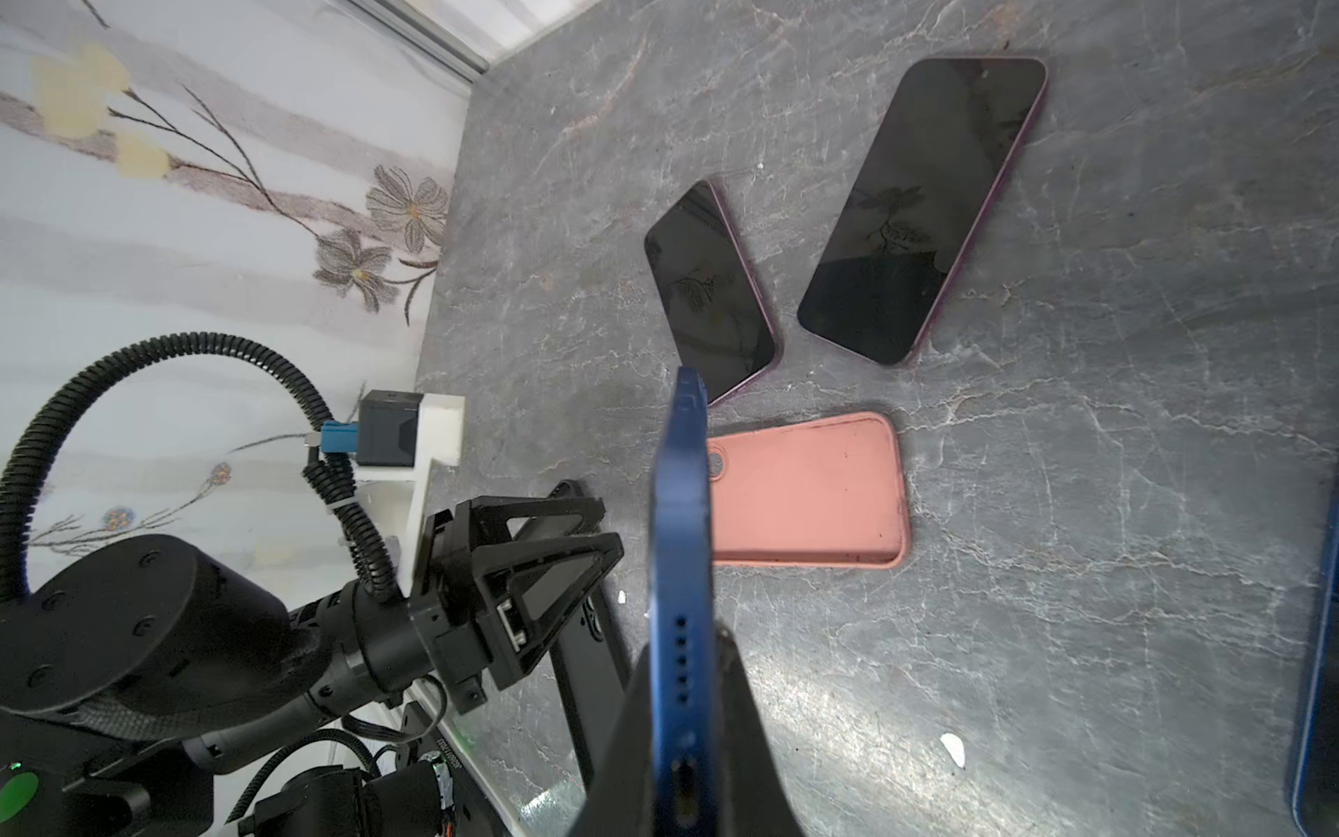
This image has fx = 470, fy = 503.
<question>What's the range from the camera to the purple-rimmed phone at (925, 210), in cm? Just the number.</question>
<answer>24.2</answer>
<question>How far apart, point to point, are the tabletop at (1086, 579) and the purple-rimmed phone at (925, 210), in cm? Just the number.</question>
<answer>17.2</answer>
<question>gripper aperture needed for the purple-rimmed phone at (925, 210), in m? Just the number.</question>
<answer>0.069</answer>
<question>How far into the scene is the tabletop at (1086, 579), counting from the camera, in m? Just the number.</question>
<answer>0.192</answer>
